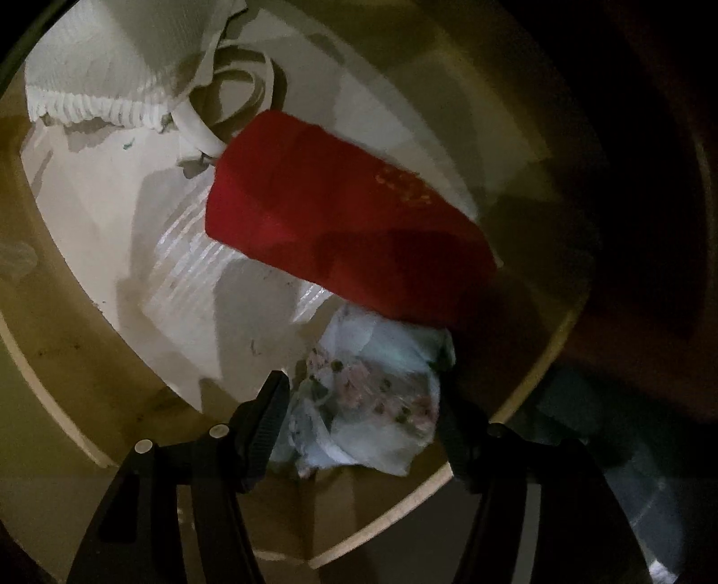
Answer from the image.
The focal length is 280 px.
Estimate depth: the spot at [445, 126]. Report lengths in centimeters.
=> 14 cm.
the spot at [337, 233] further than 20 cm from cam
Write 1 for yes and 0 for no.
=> 0
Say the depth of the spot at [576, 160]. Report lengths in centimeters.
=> 12 cm.
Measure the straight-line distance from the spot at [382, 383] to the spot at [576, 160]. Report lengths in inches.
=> 8 in.
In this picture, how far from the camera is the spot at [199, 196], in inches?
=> 4 in.
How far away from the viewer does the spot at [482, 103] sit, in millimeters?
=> 140 mm.
